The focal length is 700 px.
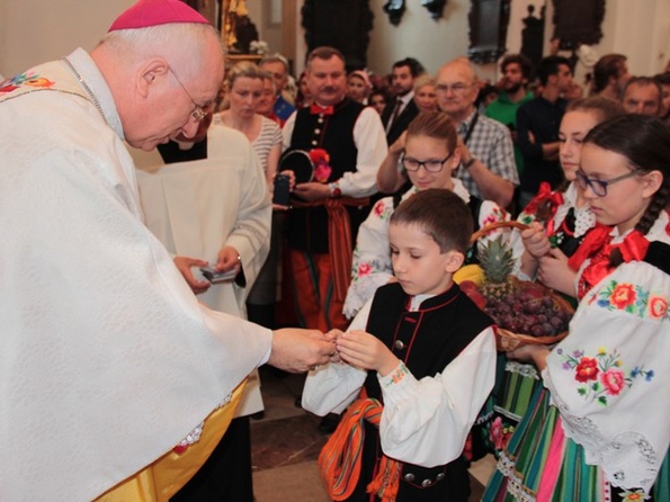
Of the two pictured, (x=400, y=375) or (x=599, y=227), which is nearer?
(x=400, y=375)

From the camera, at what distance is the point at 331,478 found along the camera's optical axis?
6.98 feet

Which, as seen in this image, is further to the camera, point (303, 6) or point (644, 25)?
point (303, 6)

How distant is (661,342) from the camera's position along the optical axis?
197 centimetres

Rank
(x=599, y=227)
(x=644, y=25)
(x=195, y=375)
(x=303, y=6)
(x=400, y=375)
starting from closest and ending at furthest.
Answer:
(x=195, y=375) → (x=400, y=375) → (x=599, y=227) → (x=644, y=25) → (x=303, y=6)

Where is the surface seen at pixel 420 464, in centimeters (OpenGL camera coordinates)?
(23, -58, -188)

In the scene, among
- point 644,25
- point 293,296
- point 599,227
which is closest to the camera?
point 599,227

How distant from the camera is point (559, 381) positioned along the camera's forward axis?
79.9 inches

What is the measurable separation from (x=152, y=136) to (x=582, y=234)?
5.43 feet

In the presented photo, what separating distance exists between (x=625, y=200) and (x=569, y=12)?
24.3 ft

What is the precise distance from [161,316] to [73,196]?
12.0 inches

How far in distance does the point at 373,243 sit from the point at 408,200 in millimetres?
939

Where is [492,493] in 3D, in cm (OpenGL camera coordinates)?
(54, -83, -238)

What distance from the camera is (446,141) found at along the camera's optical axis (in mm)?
2856

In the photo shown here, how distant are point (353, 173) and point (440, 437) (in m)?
2.47

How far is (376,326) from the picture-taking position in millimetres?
2160

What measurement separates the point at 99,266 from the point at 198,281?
125 cm

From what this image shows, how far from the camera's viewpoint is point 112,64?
1720 millimetres

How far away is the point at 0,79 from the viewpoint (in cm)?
260

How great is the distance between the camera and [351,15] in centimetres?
1081

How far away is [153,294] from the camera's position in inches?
57.7

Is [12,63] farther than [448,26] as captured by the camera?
No

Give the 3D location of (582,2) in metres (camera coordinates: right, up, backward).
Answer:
(3.01, 3.02, -8.47)
